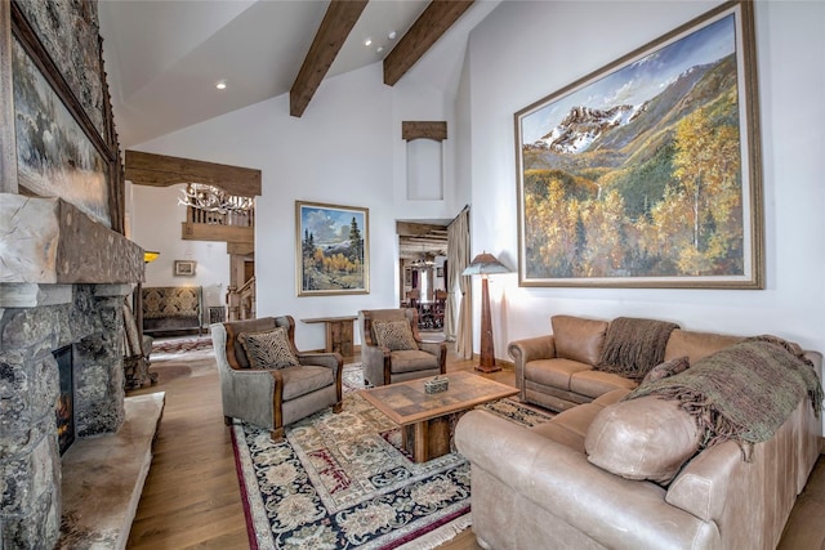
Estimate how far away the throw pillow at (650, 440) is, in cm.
105.4
